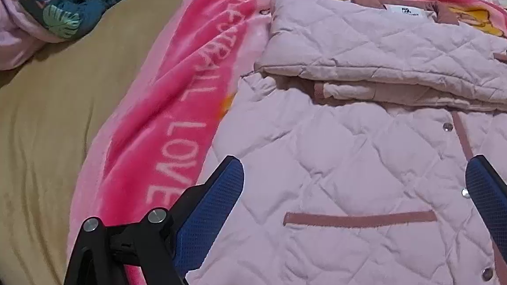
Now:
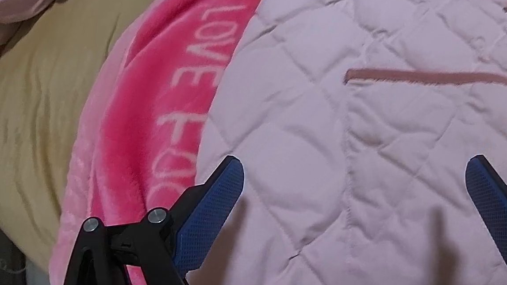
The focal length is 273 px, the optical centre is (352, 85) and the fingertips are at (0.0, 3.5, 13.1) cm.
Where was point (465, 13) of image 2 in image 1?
[399, 145]
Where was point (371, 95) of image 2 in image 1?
[302, 239]
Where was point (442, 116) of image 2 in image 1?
[358, 258]
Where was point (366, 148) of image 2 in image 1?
[298, 279]
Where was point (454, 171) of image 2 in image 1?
out of view
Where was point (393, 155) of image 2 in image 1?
out of view
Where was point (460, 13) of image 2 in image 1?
[395, 145]
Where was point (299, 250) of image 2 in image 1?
out of view
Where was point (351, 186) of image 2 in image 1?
out of view
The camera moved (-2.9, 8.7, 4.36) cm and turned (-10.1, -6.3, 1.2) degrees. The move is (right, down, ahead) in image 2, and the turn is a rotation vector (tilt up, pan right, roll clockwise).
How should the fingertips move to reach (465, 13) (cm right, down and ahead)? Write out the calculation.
Same point in image 1: (399, 145)
Lens distortion: too large to triangulate
Depth ≈ 27.0 cm
Right of the camera ≈ 12.1 cm
Down from the camera ≈ -7.7 cm
Offset = (right, down, depth) − fingertips = (12.1, -7.7, 27.0) − (0.0, 3.5, 13.1) = (12.1, -11.2, 13.9) cm
Between the fingers? no
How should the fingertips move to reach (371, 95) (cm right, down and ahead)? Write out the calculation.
Same point in image 1: (302, 239)
Lens distortion: too large to triangulate
Depth ≈ 18.3 cm
Right of the camera = (x − centre x) × depth ÷ focal length = (371 − 352) × 18.3 ÷ 273 = 1.3 cm
Down from the camera = (y − centre y) × depth ÷ focal length = (95 − 85) × 18.3 ÷ 273 = 0.7 cm
Offset = (right, down, depth) − fingertips = (1.3, 0.7, 18.3) − (0.0, 3.5, 13.1) = (1.3, -2.8, 5.2) cm
Between the fingers? no
